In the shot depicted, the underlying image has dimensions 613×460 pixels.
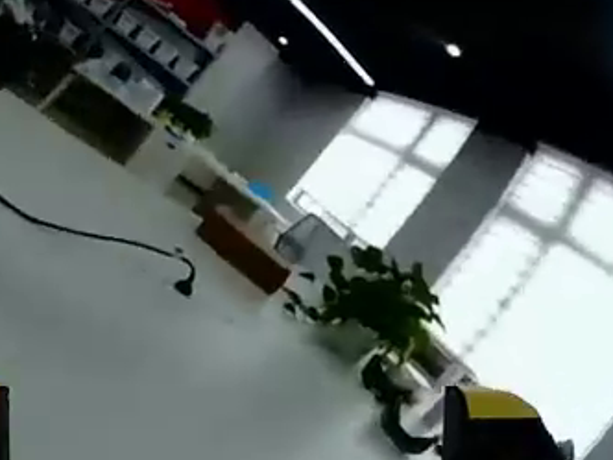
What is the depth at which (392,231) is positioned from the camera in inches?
140.15

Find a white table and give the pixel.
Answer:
(91,338)

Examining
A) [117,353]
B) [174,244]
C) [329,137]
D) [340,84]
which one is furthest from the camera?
[340,84]

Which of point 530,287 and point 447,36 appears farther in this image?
point 447,36

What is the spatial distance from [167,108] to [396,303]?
9.629 feet

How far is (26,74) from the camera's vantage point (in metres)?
2.84

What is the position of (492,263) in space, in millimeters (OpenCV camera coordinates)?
(1439, 264, 2759)

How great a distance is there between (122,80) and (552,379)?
13.448 feet

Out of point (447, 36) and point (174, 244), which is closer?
point (174, 244)

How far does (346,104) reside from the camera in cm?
494.4

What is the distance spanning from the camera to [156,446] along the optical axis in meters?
0.33

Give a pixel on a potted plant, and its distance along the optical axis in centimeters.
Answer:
(377, 302), 113.9 centimeters

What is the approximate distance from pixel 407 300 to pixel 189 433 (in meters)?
0.86

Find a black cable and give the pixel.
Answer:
(36, 218)

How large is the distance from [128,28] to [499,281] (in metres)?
5.14

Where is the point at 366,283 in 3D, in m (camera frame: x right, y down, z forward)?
(0.182, 0.160, 1.156)

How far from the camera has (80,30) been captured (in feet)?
12.92

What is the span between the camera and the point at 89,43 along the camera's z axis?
407.9cm

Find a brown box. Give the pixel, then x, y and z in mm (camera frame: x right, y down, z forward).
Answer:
[242,250], at (-181, 58, 1099)

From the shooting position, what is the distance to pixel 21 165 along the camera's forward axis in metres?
0.57

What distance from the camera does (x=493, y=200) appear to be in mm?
2967
